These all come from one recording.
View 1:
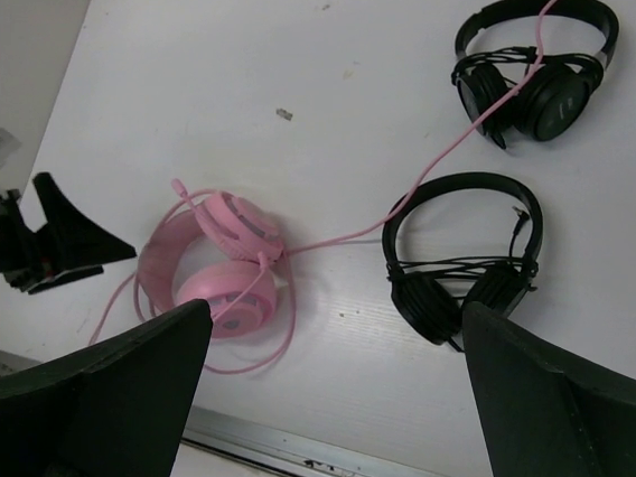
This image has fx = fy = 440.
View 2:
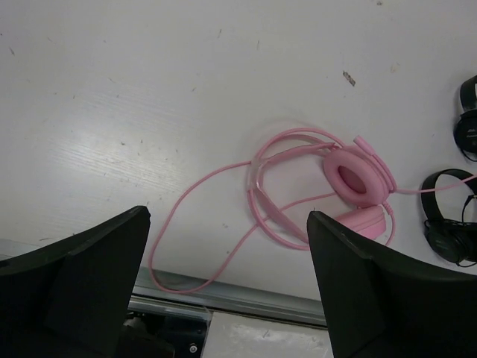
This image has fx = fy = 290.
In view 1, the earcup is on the right.
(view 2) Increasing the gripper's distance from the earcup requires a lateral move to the left.
